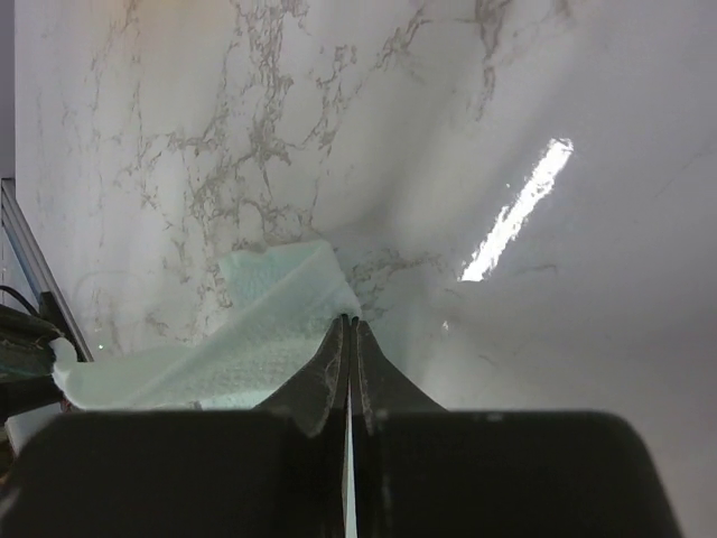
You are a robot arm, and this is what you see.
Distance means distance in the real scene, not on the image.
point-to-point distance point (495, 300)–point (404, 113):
0.073 metres.
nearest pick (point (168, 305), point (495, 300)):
Point (495, 300).
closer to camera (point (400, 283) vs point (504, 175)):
Point (504, 175).
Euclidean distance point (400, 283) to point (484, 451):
0.137 metres.
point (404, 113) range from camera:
0.156 metres.
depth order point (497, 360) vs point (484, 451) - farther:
Point (497, 360).
